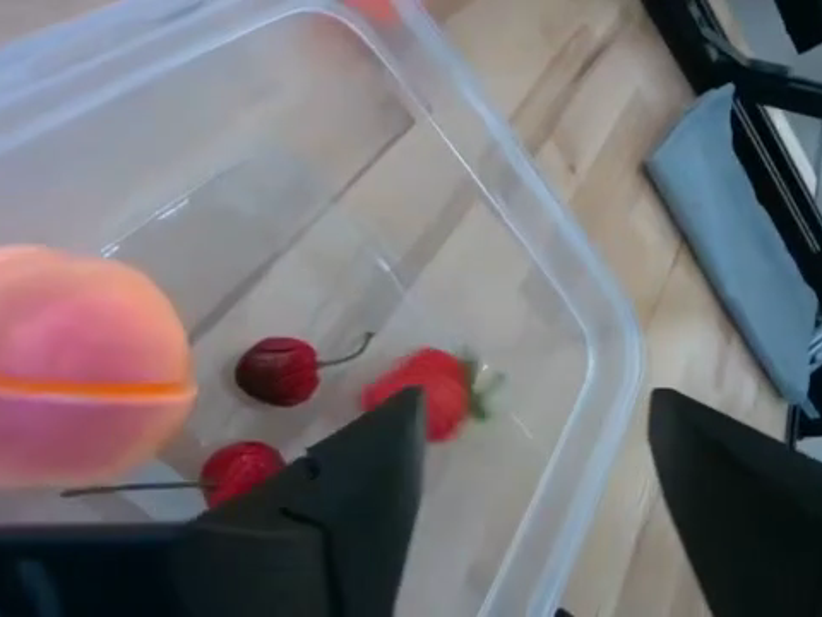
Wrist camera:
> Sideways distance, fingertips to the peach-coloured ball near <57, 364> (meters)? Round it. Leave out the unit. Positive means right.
-0.09
